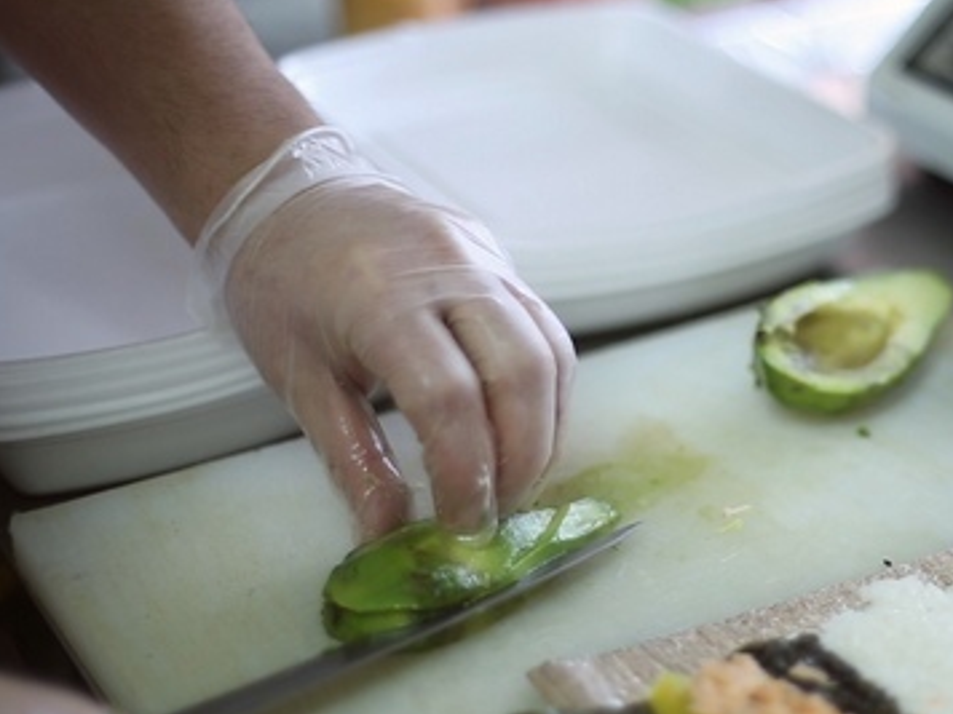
Operator: I wonder if the avocado slice @ (448, 565) is further away from the camera than the white plastic tray @ (609, 151).
Robot: no
Operator: I wonder if the avocado half @ (847, 338) is further away from the camera than the knife @ (343, 659).
Robot: yes
Operator: I wonder if the spot at pixel (384, 76) is further away from the camera than the spot at pixel (236, 68).
Robot: yes
